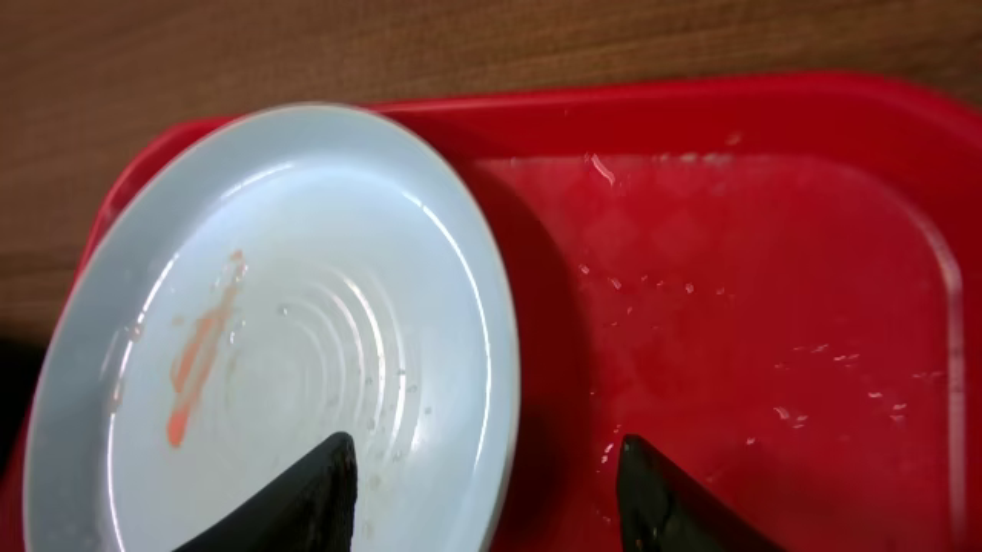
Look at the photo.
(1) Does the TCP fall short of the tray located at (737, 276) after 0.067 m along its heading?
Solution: No.
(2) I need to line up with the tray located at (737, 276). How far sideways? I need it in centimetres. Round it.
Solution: right by 6
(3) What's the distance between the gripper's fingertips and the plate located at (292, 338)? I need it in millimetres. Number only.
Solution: 98
